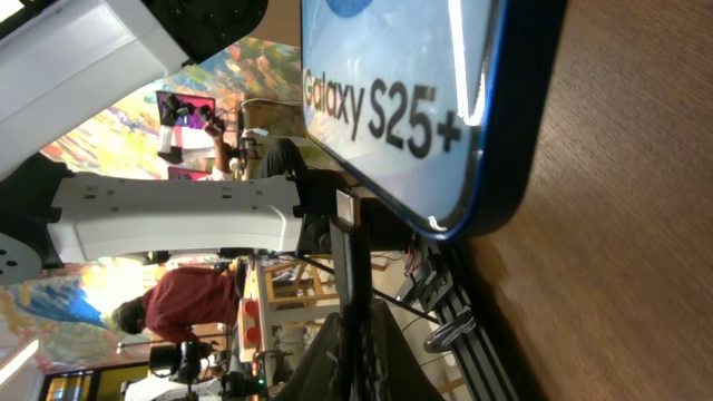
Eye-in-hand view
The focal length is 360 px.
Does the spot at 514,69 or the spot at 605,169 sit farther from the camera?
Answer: The spot at 605,169
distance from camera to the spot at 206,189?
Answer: 32.8 centimeters
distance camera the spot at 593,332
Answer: 24.8 centimeters
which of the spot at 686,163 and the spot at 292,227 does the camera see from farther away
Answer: The spot at 292,227
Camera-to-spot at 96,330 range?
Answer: 345.0 centimeters
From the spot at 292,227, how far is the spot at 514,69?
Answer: 31.8 centimeters
